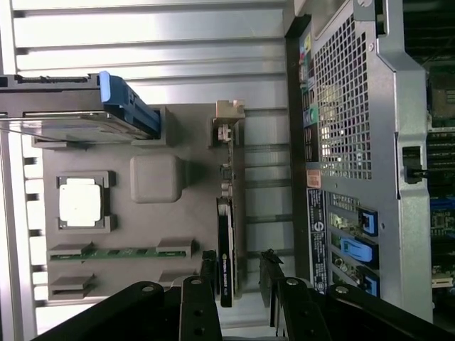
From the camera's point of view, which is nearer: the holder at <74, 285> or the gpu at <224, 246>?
the gpu
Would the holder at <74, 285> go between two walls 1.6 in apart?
yes
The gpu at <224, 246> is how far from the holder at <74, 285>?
16.8 cm
